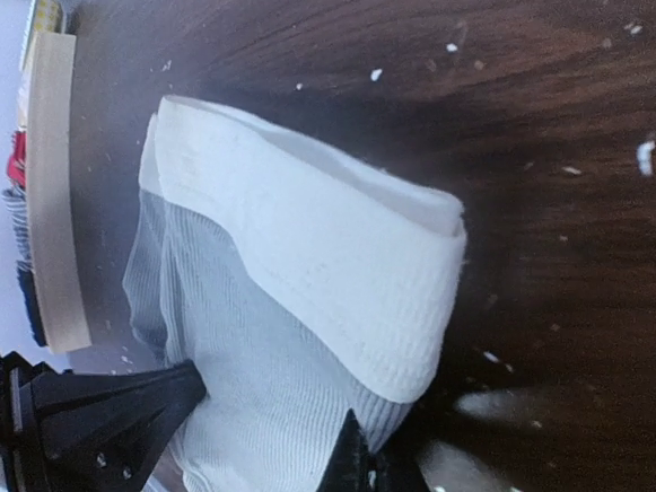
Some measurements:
Operator: which way in the cam pic up or down so the jaws face the white waistband at pixel (339, 255)
1: up
2: down
Robot: 1
Operator: how far do the fingers have to go forward to get to the white waistband at pixel (339, 255)
1: 1 centimetre
2: 2 centimetres
Robot: 2
